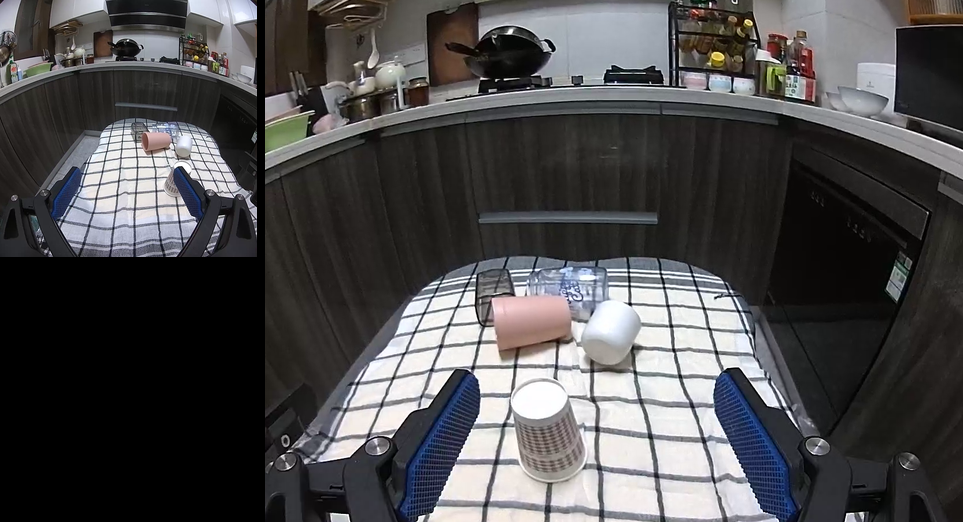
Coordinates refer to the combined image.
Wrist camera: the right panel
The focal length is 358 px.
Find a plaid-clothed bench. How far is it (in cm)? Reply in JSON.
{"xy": [649, 517], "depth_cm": 27.3}
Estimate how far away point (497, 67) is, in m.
1.055
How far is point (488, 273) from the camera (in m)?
0.576
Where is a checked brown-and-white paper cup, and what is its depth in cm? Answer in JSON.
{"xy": [548, 435], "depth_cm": 28.4}
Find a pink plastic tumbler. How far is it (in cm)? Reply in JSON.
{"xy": [532, 322], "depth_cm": 46.6}
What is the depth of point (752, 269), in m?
1.122
